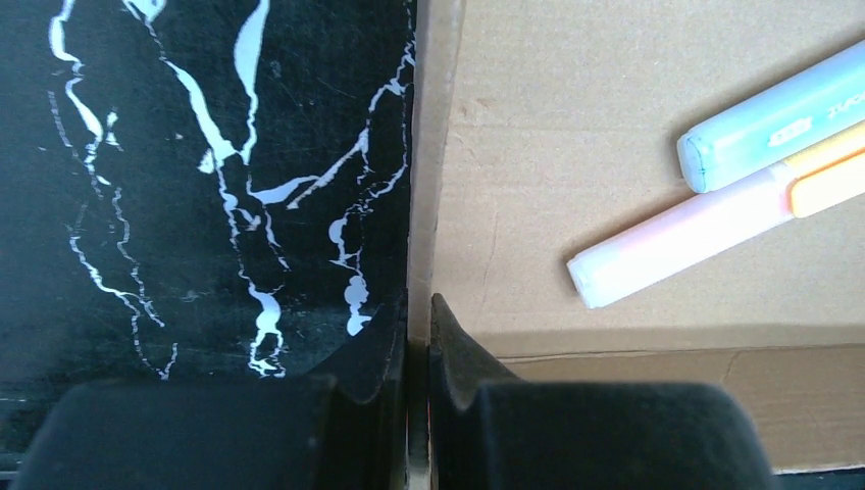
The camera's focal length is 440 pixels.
Compared with the fingertips, the brown corrugated cardboard box located at <587, 79> sits off to the side by 2.0 inches right.
Straight-line range from the fingertips to the pink highlighter located at <800, 186>: 5.2 inches.
The side offset from the fingertips to the pale blue highlighter located at <809, 107> works out to 4.6 inches right.
